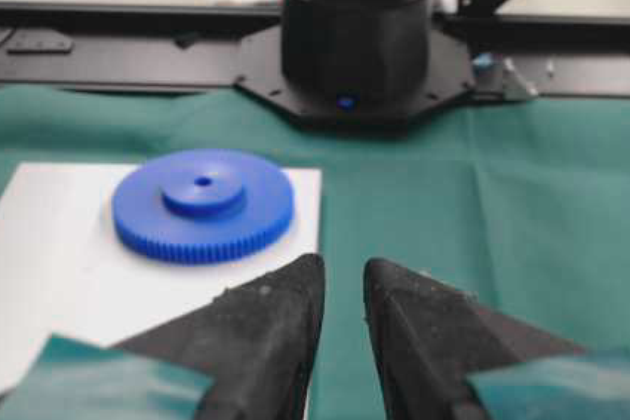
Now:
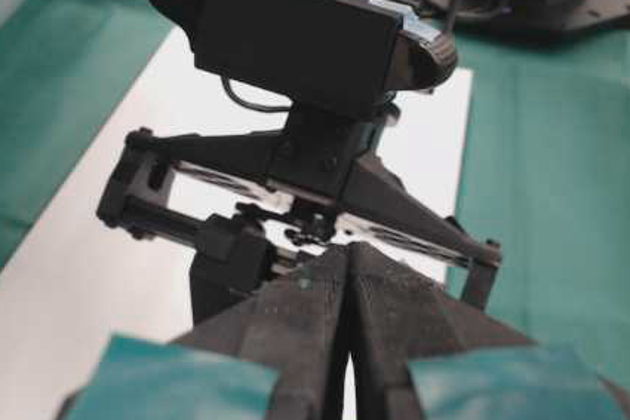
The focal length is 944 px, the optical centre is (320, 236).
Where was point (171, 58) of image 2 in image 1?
[22, 193]
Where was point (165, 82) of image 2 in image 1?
[17, 223]
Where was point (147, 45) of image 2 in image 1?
out of view
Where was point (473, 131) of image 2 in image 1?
[326, 233]
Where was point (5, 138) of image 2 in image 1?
out of view
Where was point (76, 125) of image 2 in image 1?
out of view
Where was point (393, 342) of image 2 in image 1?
on the gripper
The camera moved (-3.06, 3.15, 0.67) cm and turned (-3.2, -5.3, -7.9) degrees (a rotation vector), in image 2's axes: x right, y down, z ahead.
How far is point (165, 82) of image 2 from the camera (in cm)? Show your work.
Match in image 1: (17, 223)
Lens distortion: small
Corrected for the turn = (17, 223) rotated by (3.2, 5.3, 7.9) degrees = (118, 137)
Parallax in y = 137 - 82 = 55 px
Pixels from centre = 137 - 236 = -99 px
Depth = (focal length * move down - pixels from centre * move ahead) / parallax = (944 * 3.15 - (-99) * 0.67) / 55 = (2973.6 - (-66.33)) / 55 = 3039.93 / 55 = 55.3 cm
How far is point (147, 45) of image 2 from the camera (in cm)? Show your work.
Match in image 1: out of view, so can't triangulate
Estimated depth ≈ 59.5 cm
